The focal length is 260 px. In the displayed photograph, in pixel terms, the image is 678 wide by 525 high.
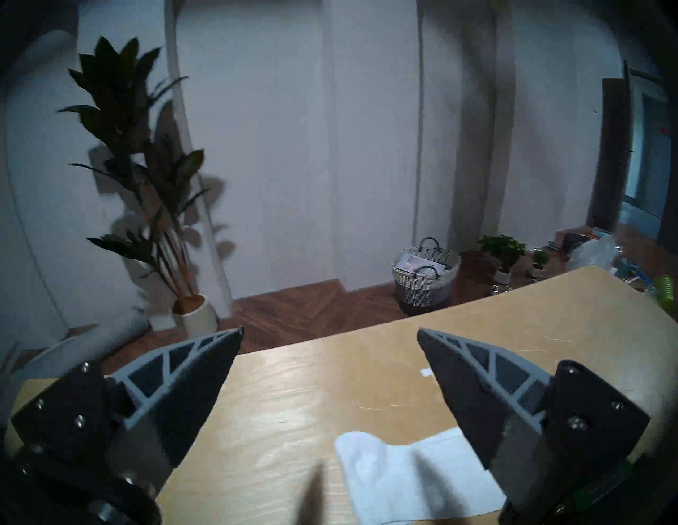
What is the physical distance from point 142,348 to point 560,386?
1875 millimetres

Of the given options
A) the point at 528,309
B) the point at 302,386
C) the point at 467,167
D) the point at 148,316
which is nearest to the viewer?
the point at 302,386

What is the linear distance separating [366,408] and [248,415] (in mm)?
138

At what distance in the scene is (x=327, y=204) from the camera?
1.716 meters

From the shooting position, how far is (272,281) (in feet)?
6.097

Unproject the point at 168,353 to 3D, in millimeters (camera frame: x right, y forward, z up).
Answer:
(-55, 79, -30)

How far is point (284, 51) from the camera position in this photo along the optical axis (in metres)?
1.270

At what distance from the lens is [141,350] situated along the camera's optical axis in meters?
1.384

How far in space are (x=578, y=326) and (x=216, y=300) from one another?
1.688m

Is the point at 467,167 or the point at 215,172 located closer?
the point at 215,172

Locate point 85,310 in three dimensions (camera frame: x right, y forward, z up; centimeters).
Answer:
(-176.3, 152.6, -35.1)

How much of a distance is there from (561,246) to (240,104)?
287.6cm

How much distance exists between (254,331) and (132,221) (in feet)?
2.998

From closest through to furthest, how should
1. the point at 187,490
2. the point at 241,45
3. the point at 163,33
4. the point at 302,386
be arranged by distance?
the point at 187,490
the point at 302,386
the point at 163,33
the point at 241,45

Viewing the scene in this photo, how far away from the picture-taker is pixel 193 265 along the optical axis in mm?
1454

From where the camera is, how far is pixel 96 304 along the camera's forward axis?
1.532m

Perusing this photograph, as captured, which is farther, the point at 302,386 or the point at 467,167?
the point at 467,167

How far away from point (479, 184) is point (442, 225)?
1.502 ft

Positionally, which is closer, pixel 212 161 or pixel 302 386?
pixel 302 386

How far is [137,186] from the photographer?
107.2cm

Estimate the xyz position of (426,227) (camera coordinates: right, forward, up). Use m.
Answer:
(0.741, 2.022, 0.267)

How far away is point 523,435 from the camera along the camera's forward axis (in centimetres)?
5.4

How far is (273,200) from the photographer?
161.8 cm
